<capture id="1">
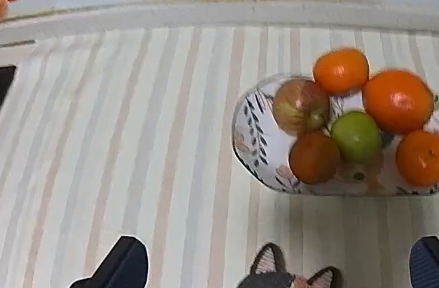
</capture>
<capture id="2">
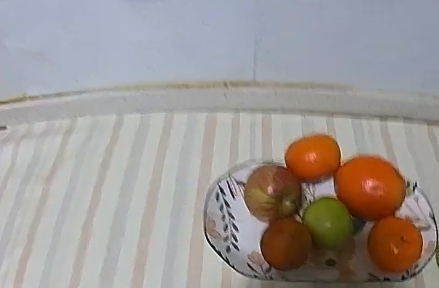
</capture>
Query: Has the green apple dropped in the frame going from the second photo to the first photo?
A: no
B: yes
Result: A
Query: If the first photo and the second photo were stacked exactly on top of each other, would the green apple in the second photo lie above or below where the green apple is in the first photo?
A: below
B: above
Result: A
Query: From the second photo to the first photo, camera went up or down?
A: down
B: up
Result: A
